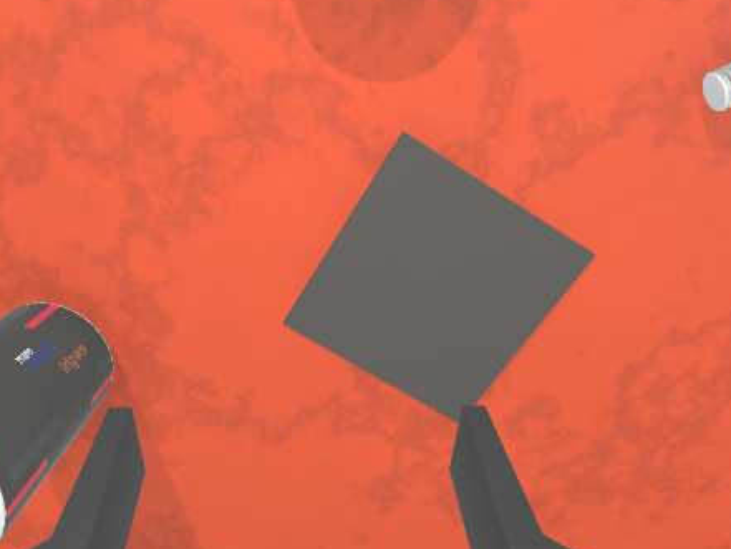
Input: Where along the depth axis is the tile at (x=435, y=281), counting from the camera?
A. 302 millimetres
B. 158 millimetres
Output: A.
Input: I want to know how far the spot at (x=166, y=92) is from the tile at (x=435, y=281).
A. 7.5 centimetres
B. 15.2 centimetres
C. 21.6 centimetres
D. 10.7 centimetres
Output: B.
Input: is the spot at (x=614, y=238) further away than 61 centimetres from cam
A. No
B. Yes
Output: A.
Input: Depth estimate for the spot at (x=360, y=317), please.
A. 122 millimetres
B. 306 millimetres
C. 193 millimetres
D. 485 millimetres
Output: B.
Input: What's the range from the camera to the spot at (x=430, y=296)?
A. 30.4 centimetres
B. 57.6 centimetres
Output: A.
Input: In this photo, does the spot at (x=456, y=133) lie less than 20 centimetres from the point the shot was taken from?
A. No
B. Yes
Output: A.
